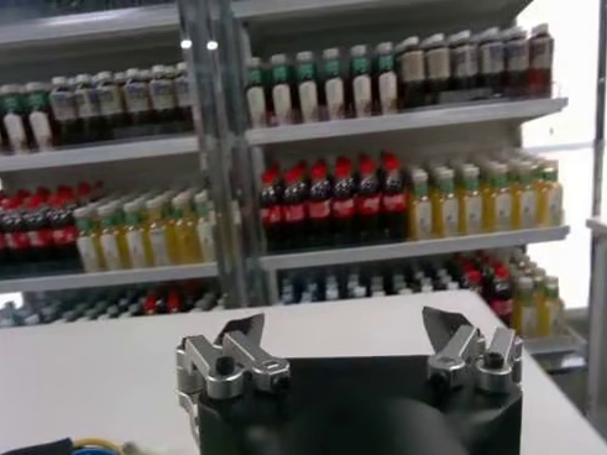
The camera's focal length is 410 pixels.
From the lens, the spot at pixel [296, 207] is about 117.1 centimetres away.
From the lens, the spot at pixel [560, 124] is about 139.6 centimetres away.
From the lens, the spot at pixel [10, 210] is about 128.5 centimetres away.
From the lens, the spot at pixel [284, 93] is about 114.9 centimetres away.
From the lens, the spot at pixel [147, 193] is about 139.2 centimetres away.
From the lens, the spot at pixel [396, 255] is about 113.6 centimetres away.
